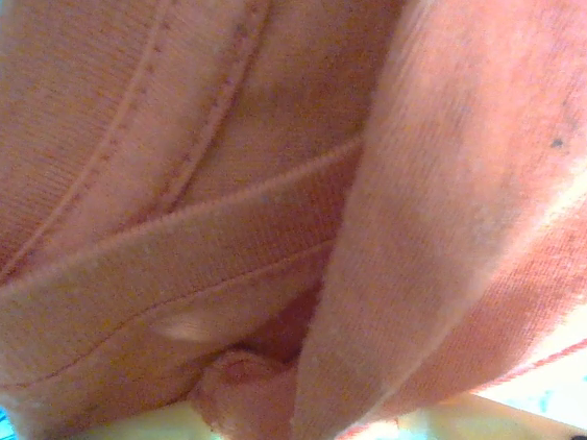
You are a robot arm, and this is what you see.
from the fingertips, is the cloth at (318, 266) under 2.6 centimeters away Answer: no
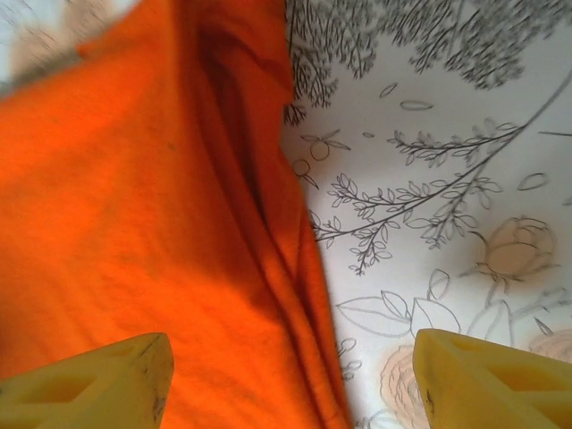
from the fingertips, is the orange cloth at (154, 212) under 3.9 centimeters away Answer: no
